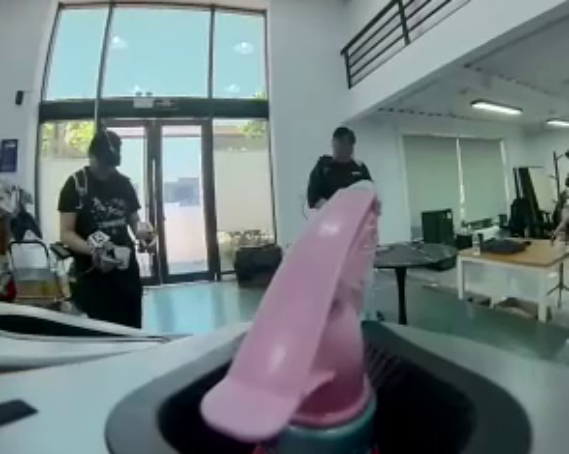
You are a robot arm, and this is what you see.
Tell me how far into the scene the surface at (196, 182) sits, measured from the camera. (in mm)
3742 mm

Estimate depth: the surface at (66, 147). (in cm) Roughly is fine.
332 cm

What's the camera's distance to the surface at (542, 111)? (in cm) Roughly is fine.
346 cm

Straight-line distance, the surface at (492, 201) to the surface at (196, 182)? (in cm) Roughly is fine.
533 cm

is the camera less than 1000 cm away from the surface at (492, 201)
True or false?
true

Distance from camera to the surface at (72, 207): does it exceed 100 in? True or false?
false

